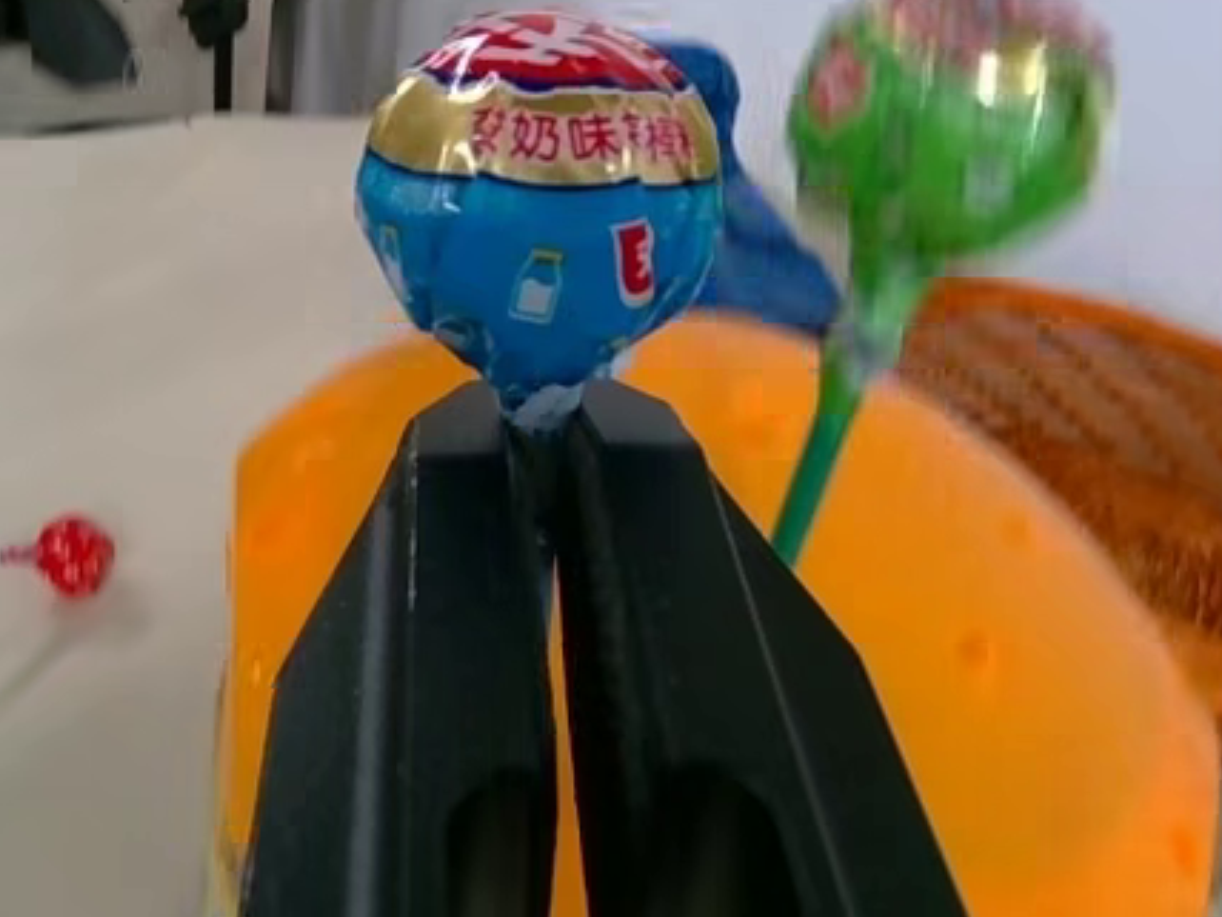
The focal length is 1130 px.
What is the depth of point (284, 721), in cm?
6.6
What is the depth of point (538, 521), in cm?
8.3
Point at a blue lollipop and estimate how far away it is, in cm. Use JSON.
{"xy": [541, 212], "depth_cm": 8.4}
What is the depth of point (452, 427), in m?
0.088
